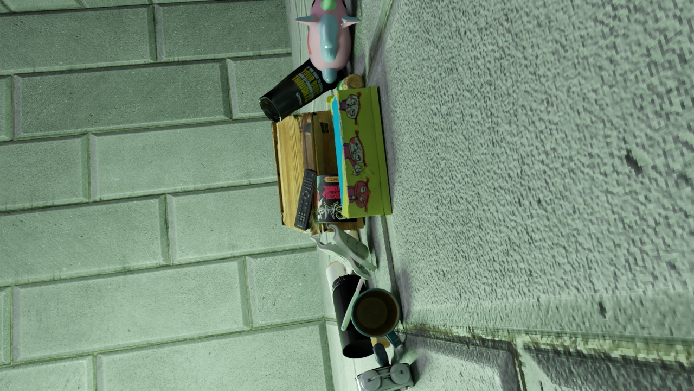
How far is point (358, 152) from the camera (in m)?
0.841
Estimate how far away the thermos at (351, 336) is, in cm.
117.0
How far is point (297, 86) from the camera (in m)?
1.086
